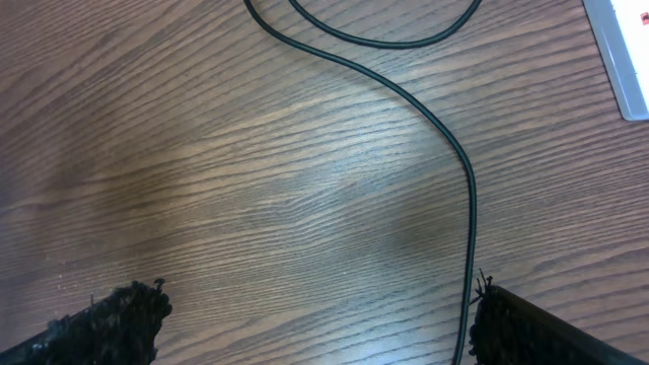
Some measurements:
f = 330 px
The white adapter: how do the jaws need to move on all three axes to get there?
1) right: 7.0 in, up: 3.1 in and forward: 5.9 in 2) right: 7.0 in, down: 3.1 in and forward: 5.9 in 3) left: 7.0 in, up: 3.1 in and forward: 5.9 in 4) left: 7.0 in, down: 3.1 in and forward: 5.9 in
1
